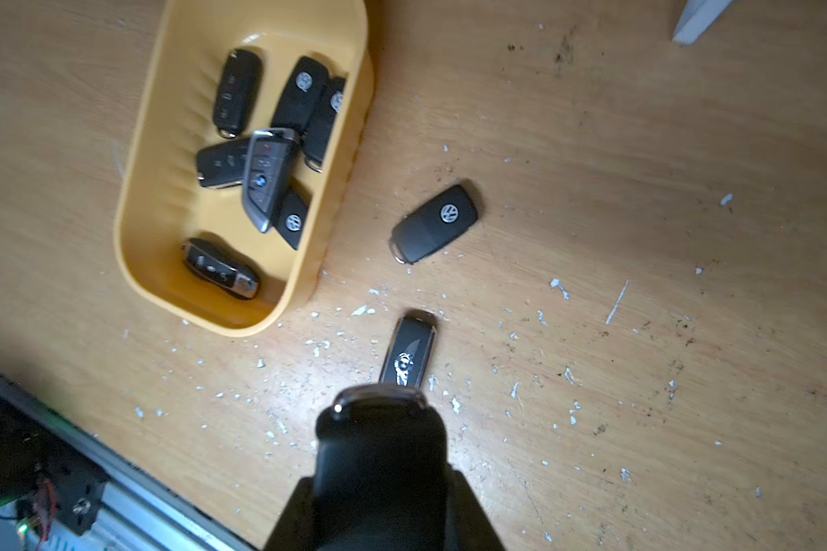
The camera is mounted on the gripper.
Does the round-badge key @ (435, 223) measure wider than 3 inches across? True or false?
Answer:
False
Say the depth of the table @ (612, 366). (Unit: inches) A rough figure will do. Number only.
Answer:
9
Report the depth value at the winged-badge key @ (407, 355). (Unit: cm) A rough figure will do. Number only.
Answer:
26
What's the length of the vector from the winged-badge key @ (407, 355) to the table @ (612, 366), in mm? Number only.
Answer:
144
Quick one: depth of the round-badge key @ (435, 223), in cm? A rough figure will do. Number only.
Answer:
25
